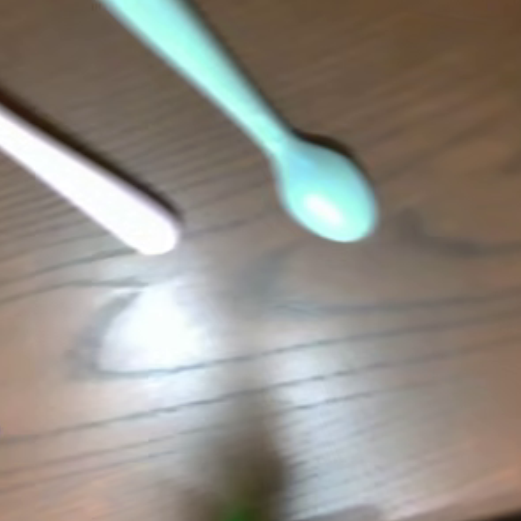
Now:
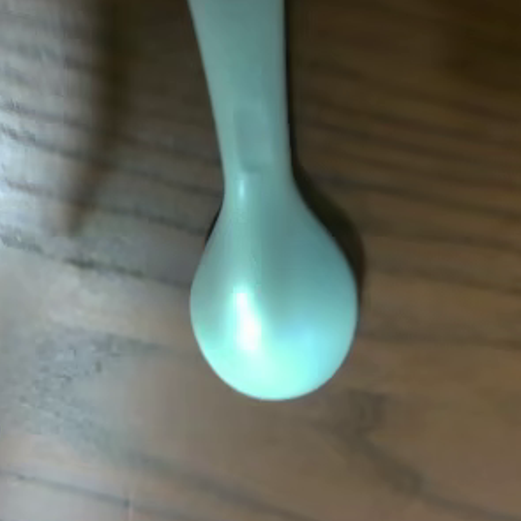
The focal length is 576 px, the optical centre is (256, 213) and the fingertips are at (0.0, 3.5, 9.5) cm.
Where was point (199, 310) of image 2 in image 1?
[296, 212]
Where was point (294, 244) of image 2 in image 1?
[311, 161]
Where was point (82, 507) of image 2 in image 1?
[319, 353]
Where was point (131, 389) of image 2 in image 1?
[299, 272]
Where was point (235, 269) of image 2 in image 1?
[297, 186]
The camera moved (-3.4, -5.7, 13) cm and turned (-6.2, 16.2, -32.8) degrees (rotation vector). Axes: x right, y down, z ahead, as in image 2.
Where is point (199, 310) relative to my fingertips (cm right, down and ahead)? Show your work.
Match in image 1: (296, 212)
Lens distortion: small
Without the rotation = (296, 212) rotated by (6.2, -16.2, 32.8) degrees = (152, 128)
Disparity in y = 128 − 310 = -182 px
Pixels from centre = 128 − 213 = -85 px
Depth = (focal length × move down − pixels from centre × move ahead) ÷ disparity = (576 × (-5.7) − (-85) × 13) ÷ (-182) = (-3283.2 − (-1105)) ÷ (-182) = -2178.2 ÷ (-182) = 12.0 cm
Right of the camera = (x − centre x) × depth ÷ focal length = (199 − 256) × 12.0 ÷ 576 = -1.2 cm
Down from the camera = (y − centre y) × depth ÷ focal length = (310 − 213) × 12.0 ÷ 576 = 2.0 cm
From the fingertips = (right, down, depth) − fingertips = (-1.2, 2.0, 12.0) − (0.0, 3.5, 9.5) = (-1.2, -1.5, 2.5) cm
Between the fingers? no
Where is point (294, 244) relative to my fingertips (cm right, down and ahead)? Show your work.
Match in image 1: (311, 161)
Lens distortion: small
Without the rotation = (311, 161) rotated by (6.2, -16.2, 32.8) degrees = (193, 93)
Disparity in y = 93 − 244 = -151 px
Pixels from centre = 93 − 213 = -120 px
Depth = (focal length × move down − pixels from centre × move ahead) ÷ disparity = (576 × (-5.7) − (-120) × 13) ÷ (-151) = (-3283.2 − (-1560)) ÷ (-151) = -1723.2 ÷ (-151) = 11.4 cm
Right of the camera = (x − centre x) × depth ÷ focal length = (294 − 256) × 11.4 ÷ 576 = 0.8 cm
Down from the camera = (y − centre y) × depth ÷ focal length = (244 − 213) × 11.4 ÷ 576 = 0.6 cm
From the fingertips = (right, down, depth) − fingertips = (0.8, 0.6, 11.4) − (0.0, 3.5, 9.5) = (0.8, -2.9, 1.9) cm
Between the fingers? no
